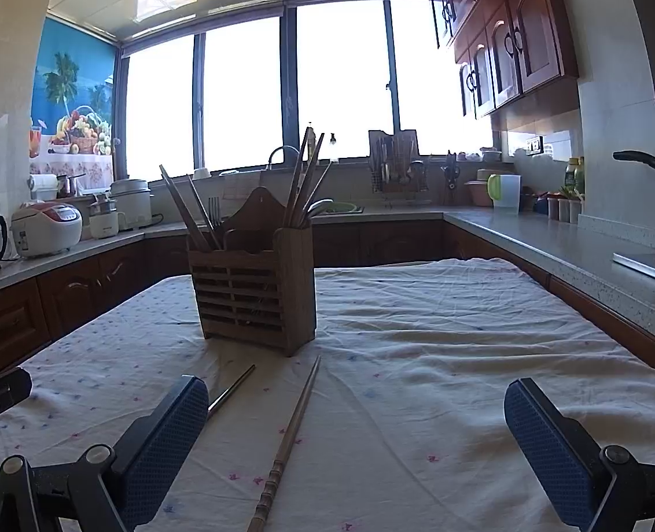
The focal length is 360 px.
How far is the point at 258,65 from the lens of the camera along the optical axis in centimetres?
210.6

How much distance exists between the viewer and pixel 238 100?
7.130ft

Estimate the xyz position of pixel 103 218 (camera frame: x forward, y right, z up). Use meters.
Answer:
(1.565, -1.159, 0.247)

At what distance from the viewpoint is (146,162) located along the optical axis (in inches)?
90.95

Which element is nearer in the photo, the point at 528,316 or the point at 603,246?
the point at 528,316

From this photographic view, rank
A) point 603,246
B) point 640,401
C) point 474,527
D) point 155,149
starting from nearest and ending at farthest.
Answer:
point 474,527 → point 640,401 → point 603,246 → point 155,149

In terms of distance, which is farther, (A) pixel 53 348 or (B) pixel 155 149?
(B) pixel 155 149

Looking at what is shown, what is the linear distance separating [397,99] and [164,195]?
5.326 ft

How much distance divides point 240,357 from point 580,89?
3.581ft

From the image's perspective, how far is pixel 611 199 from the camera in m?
0.692

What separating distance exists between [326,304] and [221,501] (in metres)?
0.380

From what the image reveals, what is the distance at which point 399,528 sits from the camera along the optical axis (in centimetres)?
15.3

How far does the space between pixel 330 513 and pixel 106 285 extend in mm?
1502

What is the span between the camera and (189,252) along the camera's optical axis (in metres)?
0.426

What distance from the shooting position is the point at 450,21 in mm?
1412

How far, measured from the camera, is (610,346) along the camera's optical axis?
0.300 m

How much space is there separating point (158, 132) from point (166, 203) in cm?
58.8

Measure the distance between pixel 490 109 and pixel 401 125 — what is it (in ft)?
2.478

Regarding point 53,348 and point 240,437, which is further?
point 53,348

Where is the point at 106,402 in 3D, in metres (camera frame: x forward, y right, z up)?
(0.286, -0.223, -0.132)

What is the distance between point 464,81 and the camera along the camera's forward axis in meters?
1.740

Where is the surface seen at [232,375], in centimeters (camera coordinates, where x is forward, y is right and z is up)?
(34.5, -9.9, -11.1)

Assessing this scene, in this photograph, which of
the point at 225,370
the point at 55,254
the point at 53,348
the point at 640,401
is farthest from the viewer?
the point at 55,254
